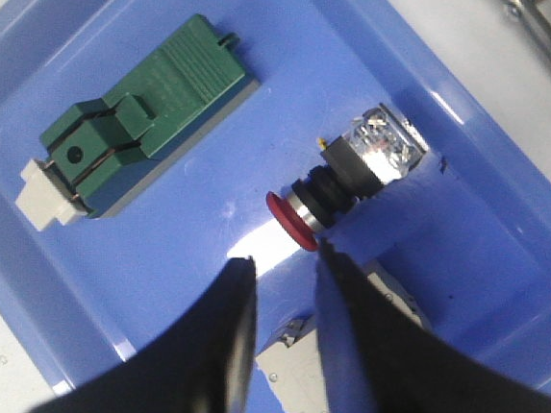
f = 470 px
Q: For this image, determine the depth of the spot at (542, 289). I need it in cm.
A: 23.4 centimetres.
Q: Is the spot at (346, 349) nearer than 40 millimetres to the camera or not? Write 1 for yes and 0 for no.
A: 0
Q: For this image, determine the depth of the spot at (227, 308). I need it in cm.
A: I'd estimate 9.1 centimetres.
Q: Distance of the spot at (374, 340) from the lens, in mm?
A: The depth is 78 millimetres.
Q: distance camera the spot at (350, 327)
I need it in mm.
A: It's 85 millimetres away.
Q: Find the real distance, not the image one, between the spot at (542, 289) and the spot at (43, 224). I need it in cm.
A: They're about 25.4 centimetres apart.
